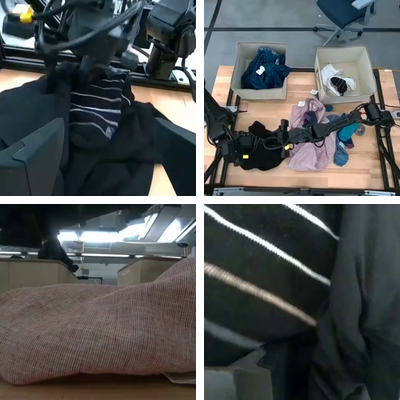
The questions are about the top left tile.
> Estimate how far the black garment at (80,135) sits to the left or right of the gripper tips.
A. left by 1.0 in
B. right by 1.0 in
A
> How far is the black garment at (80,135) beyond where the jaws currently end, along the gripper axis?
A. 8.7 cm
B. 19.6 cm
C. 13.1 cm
A
